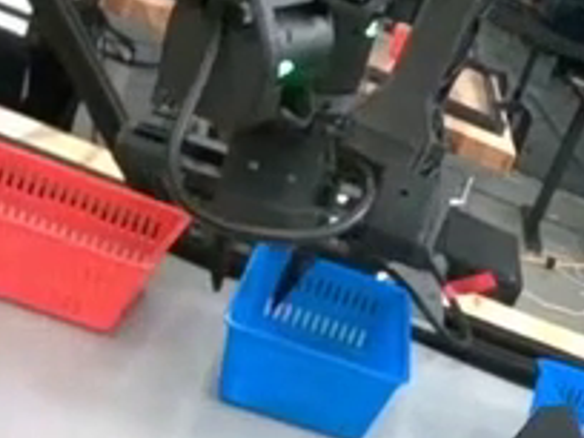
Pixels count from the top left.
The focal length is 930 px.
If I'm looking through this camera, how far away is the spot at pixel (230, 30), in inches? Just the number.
18.3

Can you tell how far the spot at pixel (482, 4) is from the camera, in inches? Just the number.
26.3

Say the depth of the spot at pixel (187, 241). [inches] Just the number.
29.2

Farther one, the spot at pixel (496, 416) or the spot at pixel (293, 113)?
spot at pixel (496, 416)

